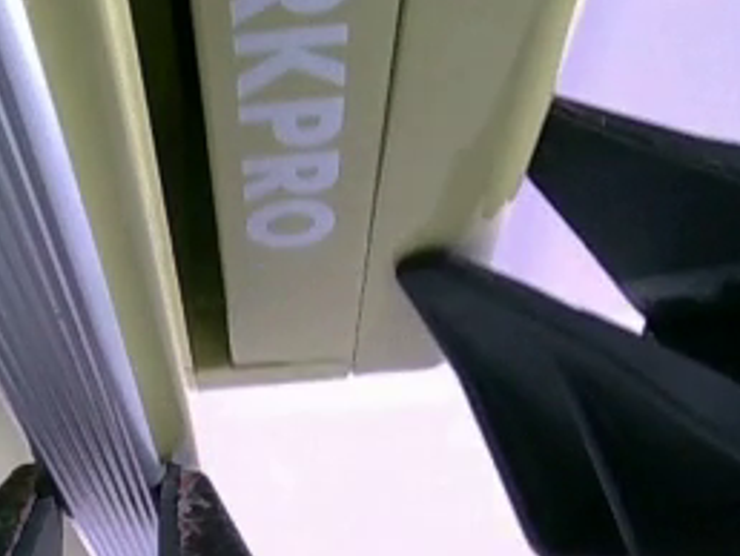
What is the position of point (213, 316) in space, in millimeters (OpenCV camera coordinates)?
(-37, 9, 265)

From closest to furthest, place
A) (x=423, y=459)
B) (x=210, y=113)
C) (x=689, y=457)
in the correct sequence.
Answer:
(x=210, y=113)
(x=689, y=457)
(x=423, y=459)

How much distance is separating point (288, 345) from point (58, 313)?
0.558 feet

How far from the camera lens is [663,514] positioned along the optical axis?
0.24 meters

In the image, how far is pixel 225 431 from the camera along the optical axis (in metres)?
0.89

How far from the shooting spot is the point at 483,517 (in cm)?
85.7

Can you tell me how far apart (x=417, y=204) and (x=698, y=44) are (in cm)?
48.6

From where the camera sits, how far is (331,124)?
193mm

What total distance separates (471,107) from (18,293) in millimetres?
113

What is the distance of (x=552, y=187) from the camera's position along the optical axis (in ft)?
0.93

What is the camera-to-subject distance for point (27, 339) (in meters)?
0.10

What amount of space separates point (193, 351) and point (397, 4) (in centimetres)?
12.5

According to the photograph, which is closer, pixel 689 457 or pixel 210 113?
pixel 210 113

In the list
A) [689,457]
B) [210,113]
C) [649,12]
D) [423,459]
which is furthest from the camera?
[423,459]

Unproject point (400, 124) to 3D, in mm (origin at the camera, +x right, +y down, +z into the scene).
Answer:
(4, -26, 197)

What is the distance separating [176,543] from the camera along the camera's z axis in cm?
10.9

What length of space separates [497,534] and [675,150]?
2.040 feet

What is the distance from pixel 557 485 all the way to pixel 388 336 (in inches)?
2.08

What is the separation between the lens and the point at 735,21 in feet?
2.15

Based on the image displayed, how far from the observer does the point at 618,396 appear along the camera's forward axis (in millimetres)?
229

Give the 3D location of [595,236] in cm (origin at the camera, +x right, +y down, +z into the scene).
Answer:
(5.3, -0.9, 29.0)

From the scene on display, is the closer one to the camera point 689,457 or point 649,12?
point 689,457
